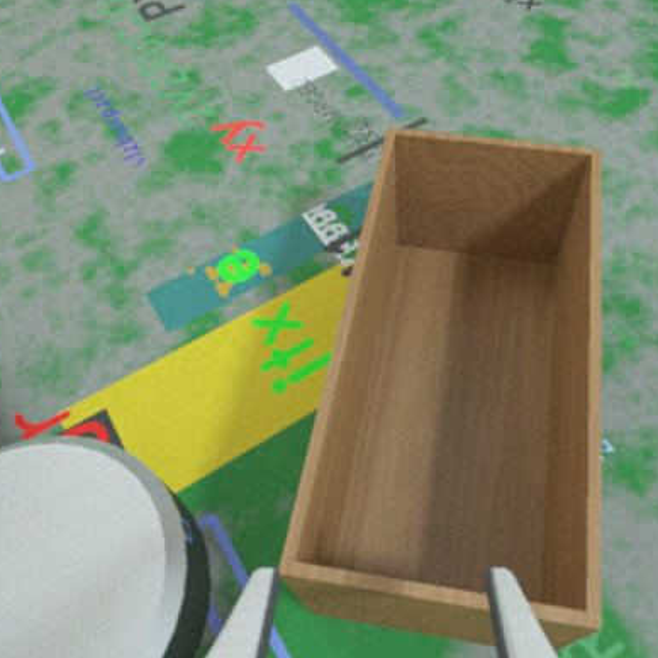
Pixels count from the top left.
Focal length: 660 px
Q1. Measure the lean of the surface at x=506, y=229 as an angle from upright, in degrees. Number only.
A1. 0

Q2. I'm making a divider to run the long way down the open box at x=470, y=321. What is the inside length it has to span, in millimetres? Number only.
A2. 134

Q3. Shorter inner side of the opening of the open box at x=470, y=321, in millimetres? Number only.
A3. 63

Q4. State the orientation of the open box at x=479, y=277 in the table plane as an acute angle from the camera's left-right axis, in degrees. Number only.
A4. 78

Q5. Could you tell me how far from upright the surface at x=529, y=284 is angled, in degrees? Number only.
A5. 90

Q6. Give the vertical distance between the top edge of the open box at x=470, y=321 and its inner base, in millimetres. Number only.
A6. 58

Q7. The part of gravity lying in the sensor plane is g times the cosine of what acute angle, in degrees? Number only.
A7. 58

